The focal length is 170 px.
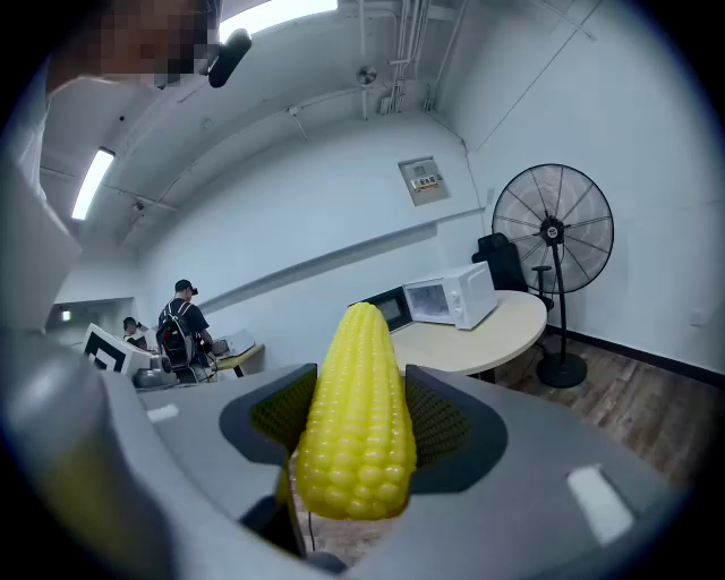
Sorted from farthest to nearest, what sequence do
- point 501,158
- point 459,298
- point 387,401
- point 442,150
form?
point 442,150 > point 501,158 > point 459,298 > point 387,401

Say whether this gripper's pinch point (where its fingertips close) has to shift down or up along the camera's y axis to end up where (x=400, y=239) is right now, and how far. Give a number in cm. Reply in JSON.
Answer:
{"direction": "up", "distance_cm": 55.3}

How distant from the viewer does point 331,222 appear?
170.0 centimetres

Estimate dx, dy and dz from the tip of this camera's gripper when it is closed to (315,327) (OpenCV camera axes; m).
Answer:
(-0.535, 0.437, 1.779)

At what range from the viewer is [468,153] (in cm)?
155.5

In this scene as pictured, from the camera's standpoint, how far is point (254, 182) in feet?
5.533

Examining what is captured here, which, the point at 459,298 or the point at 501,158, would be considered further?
the point at 501,158

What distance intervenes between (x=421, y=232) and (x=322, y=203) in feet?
3.718

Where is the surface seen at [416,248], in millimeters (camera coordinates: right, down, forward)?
(589, -403, 1824)

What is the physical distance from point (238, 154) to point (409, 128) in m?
2.124

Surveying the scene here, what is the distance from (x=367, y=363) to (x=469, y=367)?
1.796 feet

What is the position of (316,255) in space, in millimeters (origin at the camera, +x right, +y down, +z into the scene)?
(-478, -306, 1719)

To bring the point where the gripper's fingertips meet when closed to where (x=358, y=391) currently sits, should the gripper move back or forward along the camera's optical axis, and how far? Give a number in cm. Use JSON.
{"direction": "back", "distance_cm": 2.9}

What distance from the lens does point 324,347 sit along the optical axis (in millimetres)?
1900

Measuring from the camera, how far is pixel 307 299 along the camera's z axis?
186.6 centimetres

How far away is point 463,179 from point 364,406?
233.1 cm

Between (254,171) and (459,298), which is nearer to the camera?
(459,298)

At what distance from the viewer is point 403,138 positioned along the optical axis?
5.344ft

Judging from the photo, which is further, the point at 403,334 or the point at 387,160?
the point at 387,160

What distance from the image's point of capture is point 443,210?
5.460ft

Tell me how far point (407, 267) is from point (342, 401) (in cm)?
184.6

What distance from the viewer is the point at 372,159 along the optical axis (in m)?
1.653

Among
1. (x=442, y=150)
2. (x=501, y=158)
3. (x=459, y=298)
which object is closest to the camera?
(x=459, y=298)

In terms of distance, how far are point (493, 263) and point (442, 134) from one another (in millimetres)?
1692

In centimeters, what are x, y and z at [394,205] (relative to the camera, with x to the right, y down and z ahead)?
(33.1, -82.9, 167.7)

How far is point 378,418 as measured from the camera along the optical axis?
6.5 cm

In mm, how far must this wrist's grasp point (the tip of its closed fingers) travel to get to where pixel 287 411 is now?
52
